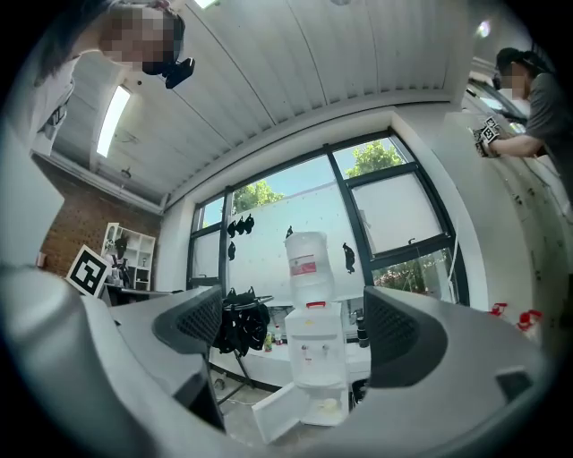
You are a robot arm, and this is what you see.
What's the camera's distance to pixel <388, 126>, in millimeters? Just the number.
1287
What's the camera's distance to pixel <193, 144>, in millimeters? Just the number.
1643
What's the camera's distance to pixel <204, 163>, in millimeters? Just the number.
2036
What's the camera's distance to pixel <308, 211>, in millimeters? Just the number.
1524
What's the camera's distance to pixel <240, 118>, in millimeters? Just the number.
1449
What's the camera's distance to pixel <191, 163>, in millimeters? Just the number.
1964
